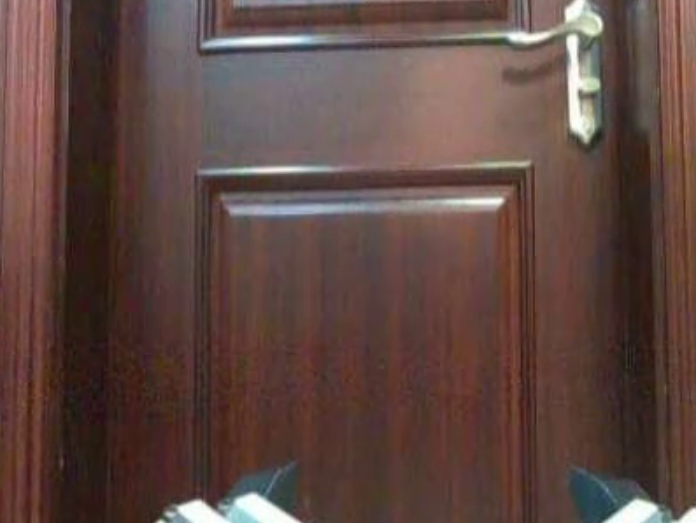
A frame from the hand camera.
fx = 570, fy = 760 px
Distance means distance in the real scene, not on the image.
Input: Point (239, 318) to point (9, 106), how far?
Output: approx 31.6 cm
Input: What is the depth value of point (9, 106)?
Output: About 70.0 cm.
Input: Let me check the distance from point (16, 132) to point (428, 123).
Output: Approximately 48.9 cm.
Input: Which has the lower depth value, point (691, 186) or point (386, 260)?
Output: Point (691, 186), it seems.
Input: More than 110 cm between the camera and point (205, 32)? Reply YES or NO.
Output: NO
